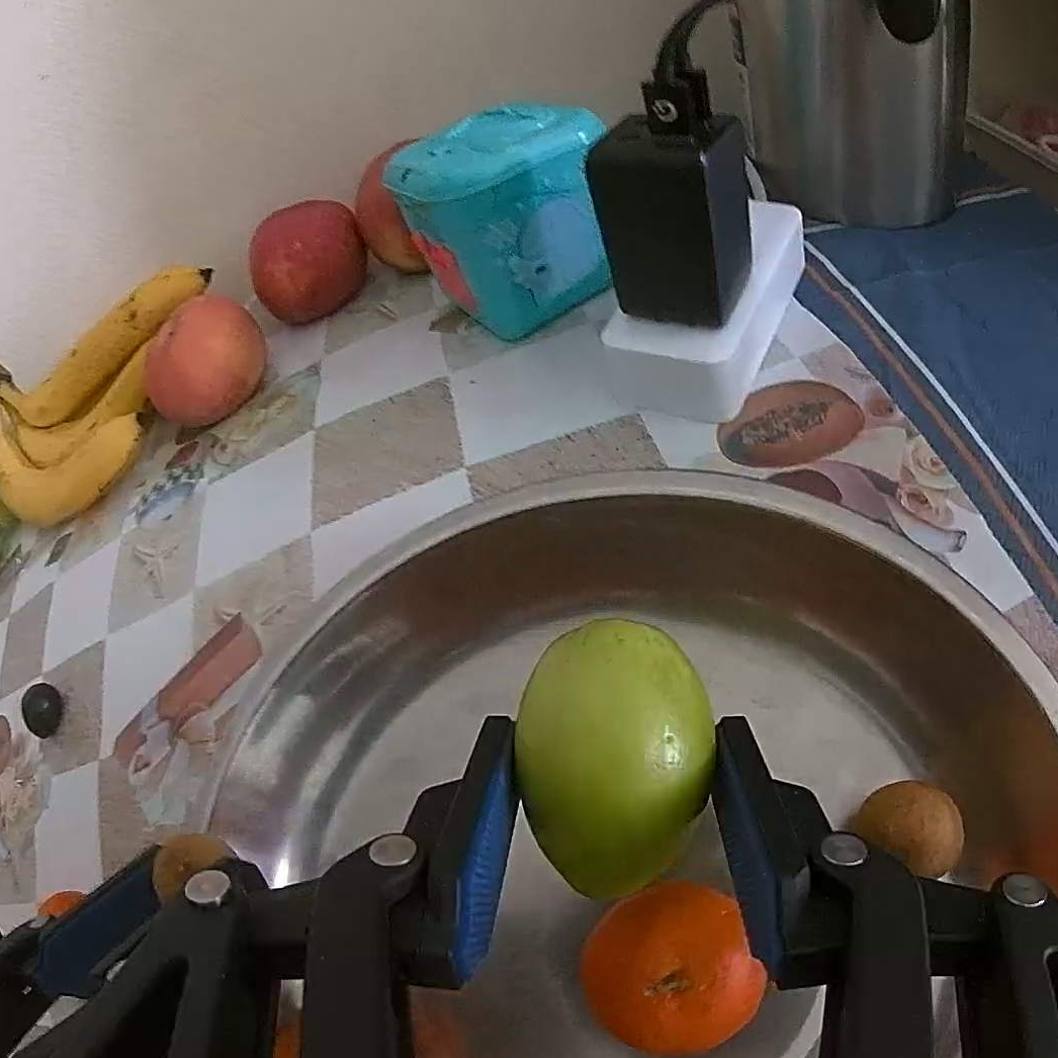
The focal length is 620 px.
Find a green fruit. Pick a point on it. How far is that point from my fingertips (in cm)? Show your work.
Where the fingertips would meet: pixel (613, 746), depth ≈ 12.9 cm
Green fruit: pixel (614, 717), depth ≈ 10.1 cm
Ahead = object depth - fingertip depth = 10.1 - 12.9 = -2.8 cm
Right of the fingertips ≈ 0.0 cm
Down from the fingertips ≈ -1.3 cm
Straight-line distance = sqrt(ahead^2 + right^2 + down^2) = sqrt((-2.8)^2 + 0.0^2 + (-1.3)^2) = 3.1 cm
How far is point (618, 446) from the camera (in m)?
0.213
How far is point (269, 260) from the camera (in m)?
0.271
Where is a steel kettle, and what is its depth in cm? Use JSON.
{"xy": [856, 73], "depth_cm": 20.5}
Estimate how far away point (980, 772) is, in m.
0.124
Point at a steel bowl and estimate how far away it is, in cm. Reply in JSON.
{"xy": [867, 667], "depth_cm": 14.8}
